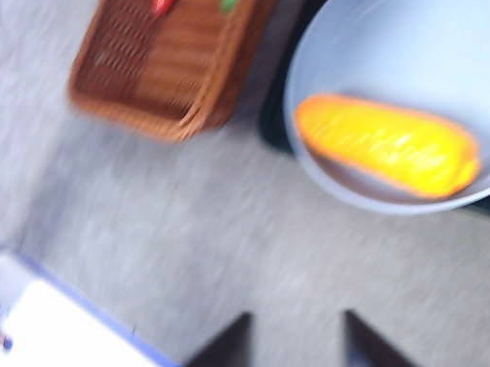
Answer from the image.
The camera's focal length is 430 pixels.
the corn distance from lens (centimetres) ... 26.8
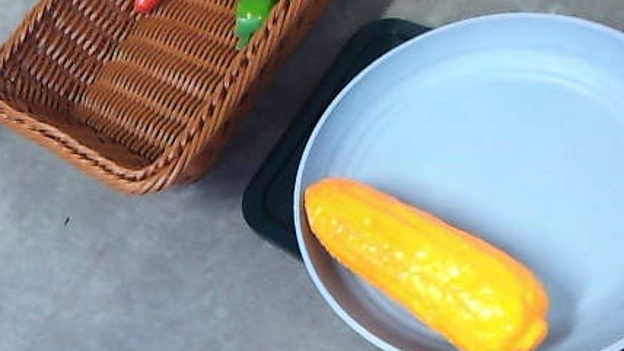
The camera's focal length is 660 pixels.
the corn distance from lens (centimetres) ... 29.4
